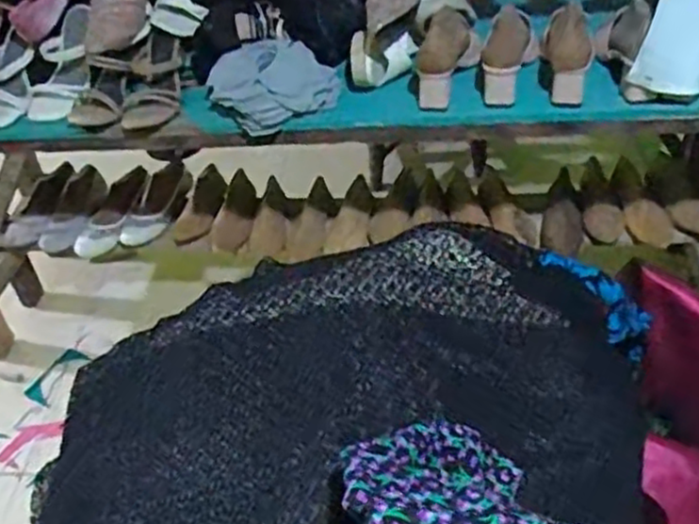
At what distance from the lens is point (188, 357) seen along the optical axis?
0.815 m

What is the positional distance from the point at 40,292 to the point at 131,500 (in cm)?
123.8

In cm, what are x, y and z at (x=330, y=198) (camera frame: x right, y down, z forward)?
(-4.2, -13.8, 158.0)

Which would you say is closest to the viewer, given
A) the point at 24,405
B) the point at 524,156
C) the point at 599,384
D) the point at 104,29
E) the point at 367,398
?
the point at 367,398

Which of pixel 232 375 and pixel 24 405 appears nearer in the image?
pixel 232 375

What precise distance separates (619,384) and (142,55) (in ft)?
3.040

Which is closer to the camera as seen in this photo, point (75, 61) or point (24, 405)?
point (75, 61)

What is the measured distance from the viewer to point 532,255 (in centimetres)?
95.7

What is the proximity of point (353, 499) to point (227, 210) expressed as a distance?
1160 millimetres

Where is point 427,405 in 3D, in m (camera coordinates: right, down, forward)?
(0.078, 0.144, 0.730)

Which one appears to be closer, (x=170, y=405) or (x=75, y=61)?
(x=170, y=405)

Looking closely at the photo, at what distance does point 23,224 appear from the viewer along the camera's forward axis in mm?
1608

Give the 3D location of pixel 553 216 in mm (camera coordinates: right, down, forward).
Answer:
(416, -93, 1483)

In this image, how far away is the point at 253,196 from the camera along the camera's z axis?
1.623 meters

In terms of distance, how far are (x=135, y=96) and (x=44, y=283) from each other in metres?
0.843

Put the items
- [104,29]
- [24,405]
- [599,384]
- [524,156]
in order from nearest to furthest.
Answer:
[599,384] → [104,29] → [24,405] → [524,156]

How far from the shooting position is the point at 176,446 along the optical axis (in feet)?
2.477

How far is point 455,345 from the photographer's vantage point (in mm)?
786

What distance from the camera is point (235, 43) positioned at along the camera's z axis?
1.254 m

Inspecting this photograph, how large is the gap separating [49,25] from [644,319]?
110.9 cm

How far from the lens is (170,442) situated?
76.3 cm

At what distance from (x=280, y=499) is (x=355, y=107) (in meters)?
0.720

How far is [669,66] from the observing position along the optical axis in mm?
1069
